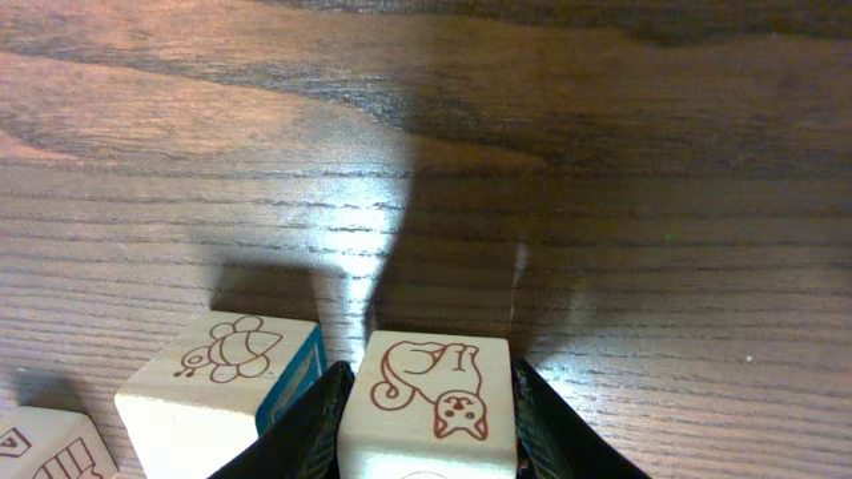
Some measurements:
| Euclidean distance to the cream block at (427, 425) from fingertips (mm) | 22 |
